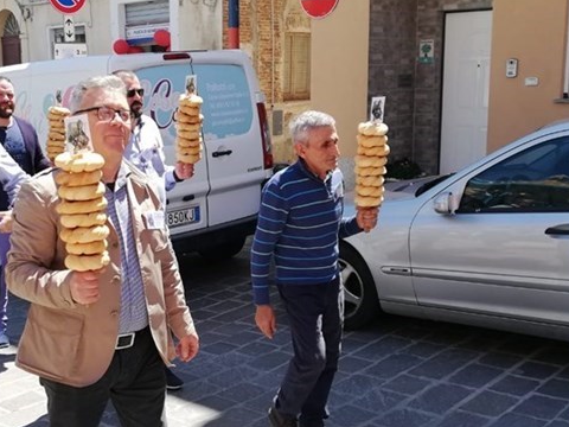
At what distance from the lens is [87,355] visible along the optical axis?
121 inches

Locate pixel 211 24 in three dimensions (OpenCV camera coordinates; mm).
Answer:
(-1337, -3447, 15049)

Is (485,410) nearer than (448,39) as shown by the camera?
Yes

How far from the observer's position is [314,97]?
12.5 metres

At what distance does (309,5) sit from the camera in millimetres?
11142

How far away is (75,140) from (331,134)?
179 cm

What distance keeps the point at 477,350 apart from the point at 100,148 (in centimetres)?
414

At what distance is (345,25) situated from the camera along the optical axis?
12.0 m

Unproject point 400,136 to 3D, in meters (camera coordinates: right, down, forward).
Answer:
(1.71, -1.14, 12.52)

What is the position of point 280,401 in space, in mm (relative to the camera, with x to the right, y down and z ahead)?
(-24, 1035, 4514)

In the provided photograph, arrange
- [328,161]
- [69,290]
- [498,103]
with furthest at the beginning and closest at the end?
1. [498,103]
2. [328,161]
3. [69,290]

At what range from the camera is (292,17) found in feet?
53.0

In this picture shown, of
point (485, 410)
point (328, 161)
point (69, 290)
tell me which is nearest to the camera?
point (69, 290)

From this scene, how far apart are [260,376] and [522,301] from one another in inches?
74.2

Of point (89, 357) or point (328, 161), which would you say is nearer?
point (89, 357)

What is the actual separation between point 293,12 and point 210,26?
1912 mm

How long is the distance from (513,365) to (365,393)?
1207 millimetres

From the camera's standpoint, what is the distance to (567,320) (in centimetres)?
563

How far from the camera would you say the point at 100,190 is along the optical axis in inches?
109

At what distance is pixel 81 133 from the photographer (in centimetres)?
279

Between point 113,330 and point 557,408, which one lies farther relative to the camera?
point 557,408

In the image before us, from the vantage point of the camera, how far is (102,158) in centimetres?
285

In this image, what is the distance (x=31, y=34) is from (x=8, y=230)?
15.5 m
